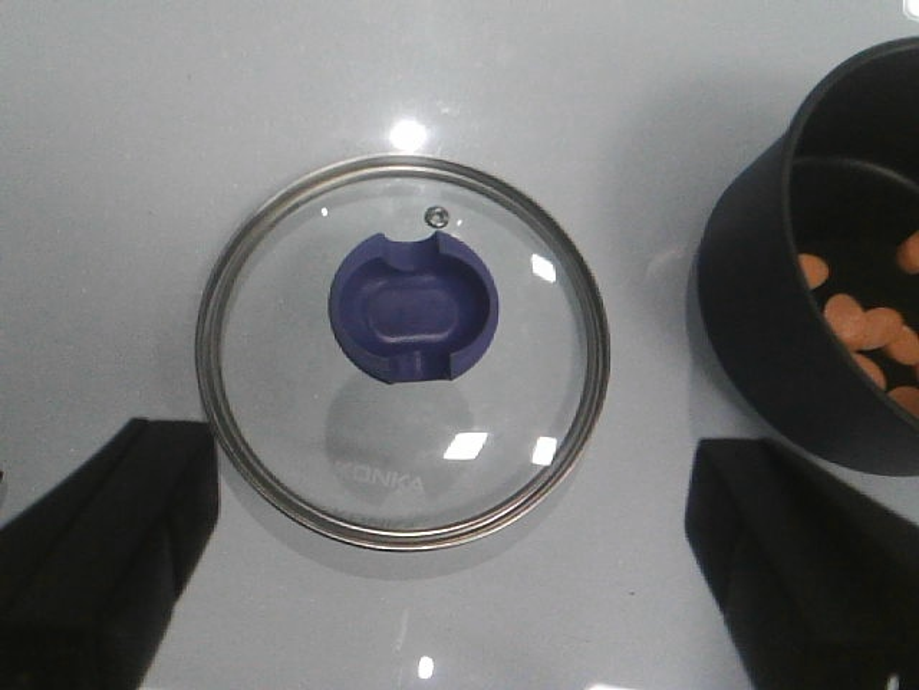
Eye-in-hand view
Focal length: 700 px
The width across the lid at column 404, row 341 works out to 0.174 m.
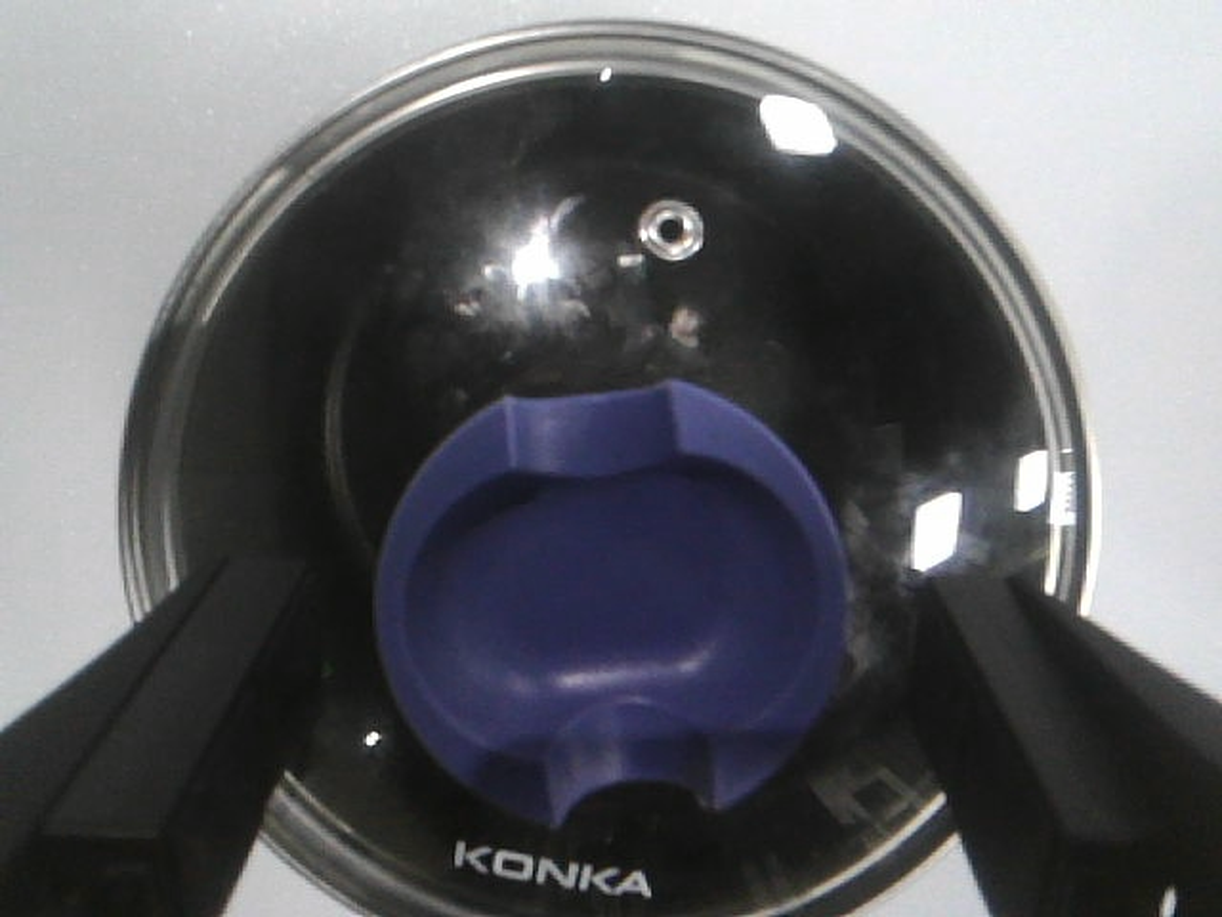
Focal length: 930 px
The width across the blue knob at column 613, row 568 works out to 0.059 m.
